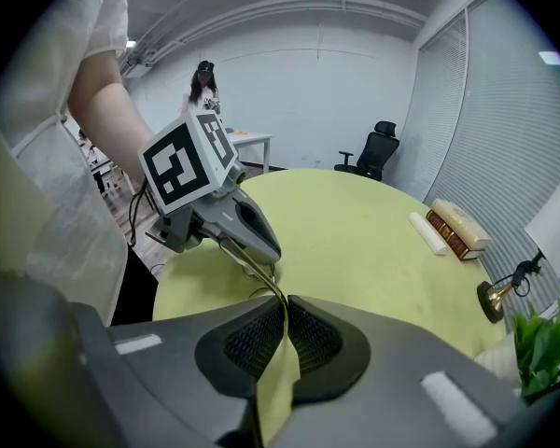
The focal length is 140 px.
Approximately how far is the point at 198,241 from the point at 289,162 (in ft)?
8.623

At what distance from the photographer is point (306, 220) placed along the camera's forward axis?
0.335 m

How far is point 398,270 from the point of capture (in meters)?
0.227

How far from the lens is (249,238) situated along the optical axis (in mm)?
155

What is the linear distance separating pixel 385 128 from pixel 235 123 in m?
2.615

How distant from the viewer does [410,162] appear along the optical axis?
1145mm

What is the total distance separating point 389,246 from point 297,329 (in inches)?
12.42

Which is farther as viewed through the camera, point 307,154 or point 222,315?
point 307,154

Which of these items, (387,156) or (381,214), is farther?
(387,156)

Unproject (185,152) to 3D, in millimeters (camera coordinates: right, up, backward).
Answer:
(-70, 52, -87)

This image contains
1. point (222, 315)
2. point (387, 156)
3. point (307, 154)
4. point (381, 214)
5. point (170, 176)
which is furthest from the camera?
point (307, 154)

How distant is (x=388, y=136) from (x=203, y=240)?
226.9 centimetres

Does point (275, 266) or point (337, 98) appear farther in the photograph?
point (337, 98)

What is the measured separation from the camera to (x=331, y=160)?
2.161 metres

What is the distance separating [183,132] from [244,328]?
0.130 m

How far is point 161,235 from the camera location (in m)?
0.150

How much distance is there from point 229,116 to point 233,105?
25.1 cm

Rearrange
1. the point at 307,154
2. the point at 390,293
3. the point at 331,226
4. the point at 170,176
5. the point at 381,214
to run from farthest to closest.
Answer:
the point at 307,154 > the point at 381,214 > the point at 331,226 > the point at 390,293 > the point at 170,176

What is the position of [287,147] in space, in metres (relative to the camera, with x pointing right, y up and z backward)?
(0.133, 1.387, -2.338)

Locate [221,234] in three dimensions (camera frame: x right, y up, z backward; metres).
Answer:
(-0.060, -0.011, -0.140)

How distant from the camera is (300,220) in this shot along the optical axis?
33.4 cm

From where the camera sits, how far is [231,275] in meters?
0.213

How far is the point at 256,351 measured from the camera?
0.062m
